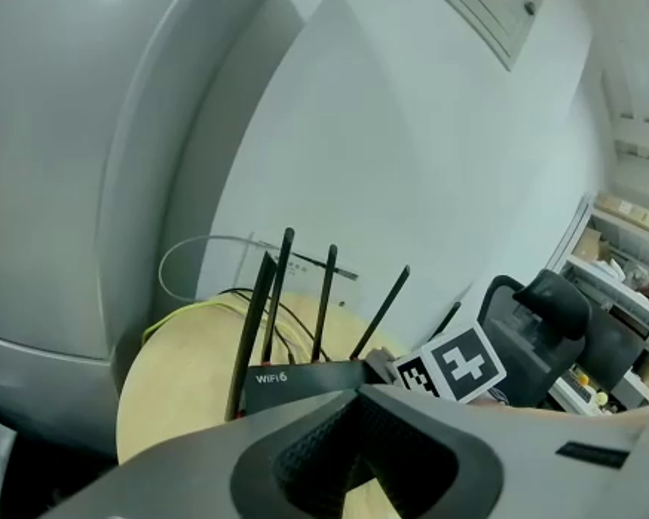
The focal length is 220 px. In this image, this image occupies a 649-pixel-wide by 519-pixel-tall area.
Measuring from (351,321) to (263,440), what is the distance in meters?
0.52

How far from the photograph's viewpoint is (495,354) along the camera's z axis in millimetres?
156

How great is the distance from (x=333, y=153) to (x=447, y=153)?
0.33 metres

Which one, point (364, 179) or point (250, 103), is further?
point (364, 179)

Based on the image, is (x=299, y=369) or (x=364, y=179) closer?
(x=299, y=369)

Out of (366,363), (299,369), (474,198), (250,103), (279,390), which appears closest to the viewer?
(279,390)

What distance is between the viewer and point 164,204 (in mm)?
566

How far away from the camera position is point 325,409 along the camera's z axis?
0.269ft

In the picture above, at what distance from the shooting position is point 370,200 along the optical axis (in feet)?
1.84

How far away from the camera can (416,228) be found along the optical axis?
2.042 ft

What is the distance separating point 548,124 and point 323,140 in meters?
0.90

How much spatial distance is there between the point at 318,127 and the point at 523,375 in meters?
1.13

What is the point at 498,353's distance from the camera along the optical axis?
0.68 meters

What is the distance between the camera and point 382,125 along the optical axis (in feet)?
1.58

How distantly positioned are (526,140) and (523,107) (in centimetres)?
12.0

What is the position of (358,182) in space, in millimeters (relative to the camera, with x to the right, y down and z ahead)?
(80, -192, 534)

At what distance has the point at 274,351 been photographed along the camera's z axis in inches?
14.50

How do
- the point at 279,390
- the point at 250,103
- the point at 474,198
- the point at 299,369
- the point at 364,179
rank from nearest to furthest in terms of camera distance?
the point at 279,390 → the point at 299,369 → the point at 250,103 → the point at 364,179 → the point at 474,198

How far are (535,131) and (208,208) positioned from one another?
42.90 inches

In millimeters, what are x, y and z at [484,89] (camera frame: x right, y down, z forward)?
(443, -512, 467)

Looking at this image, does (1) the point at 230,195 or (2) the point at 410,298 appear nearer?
(1) the point at 230,195

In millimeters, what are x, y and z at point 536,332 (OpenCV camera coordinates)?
(840, 287, 626)

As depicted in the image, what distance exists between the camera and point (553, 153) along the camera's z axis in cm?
60.3
